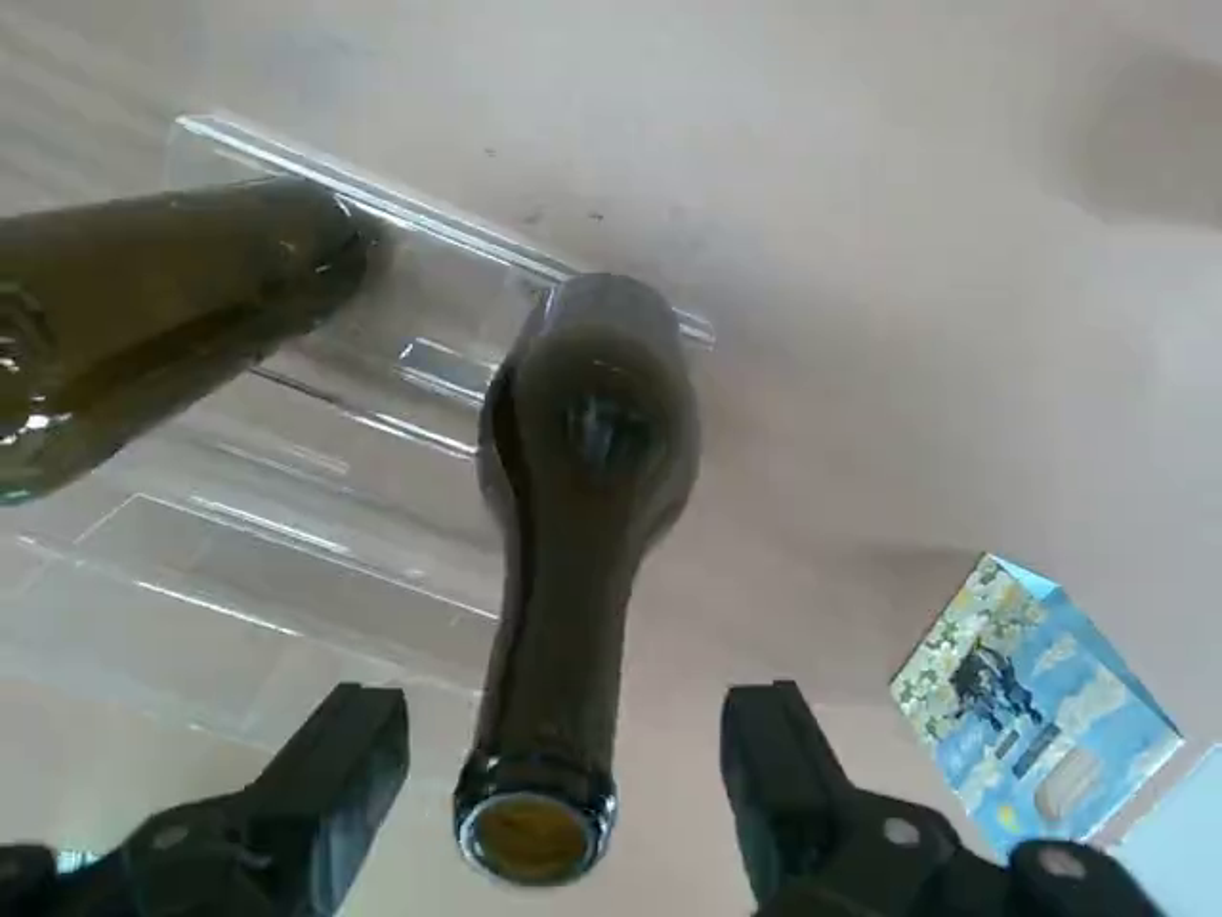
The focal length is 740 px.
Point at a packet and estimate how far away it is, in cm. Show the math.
Position in the image: (1035, 709)
Endpoints: (942, 609), (1108, 818)
Size in pixels = √((1108 − 942)² + (818 − 609)²) = 267 px
Actual size ≈ 15.4 cm
Distance from the camera = focal length × actual size / size in pixels = 740 × 15.4 / 267 = 42.7 cm
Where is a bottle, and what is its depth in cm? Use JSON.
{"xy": [163, 316], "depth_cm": 22.3}
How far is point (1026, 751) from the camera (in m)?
0.399
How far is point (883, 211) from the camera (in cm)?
39.0
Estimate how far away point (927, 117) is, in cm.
37.2
